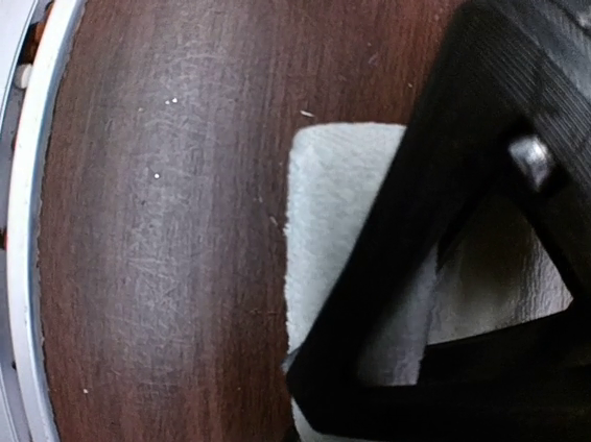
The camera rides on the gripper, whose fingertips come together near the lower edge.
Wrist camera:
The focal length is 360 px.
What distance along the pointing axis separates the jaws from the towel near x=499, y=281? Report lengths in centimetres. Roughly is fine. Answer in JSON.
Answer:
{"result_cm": 3}
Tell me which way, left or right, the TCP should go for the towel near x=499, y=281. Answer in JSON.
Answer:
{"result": "right"}
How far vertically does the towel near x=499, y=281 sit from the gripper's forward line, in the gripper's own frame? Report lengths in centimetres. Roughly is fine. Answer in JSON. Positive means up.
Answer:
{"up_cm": 4}
